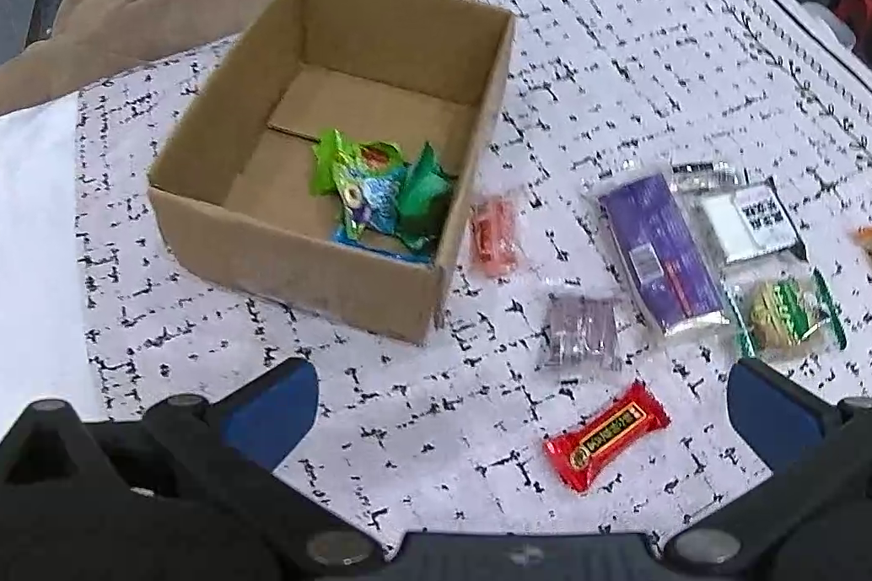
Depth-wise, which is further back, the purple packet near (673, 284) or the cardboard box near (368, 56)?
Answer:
the cardboard box
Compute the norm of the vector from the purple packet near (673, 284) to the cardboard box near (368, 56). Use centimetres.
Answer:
26.1 cm
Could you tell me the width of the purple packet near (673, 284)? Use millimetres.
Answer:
46 mm
